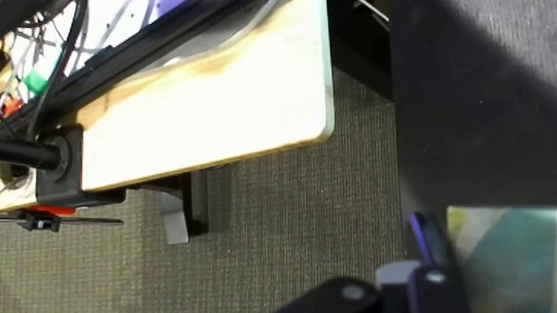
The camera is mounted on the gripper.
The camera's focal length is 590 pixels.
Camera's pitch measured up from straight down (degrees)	37 degrees
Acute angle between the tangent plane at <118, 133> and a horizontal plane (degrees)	1 degree
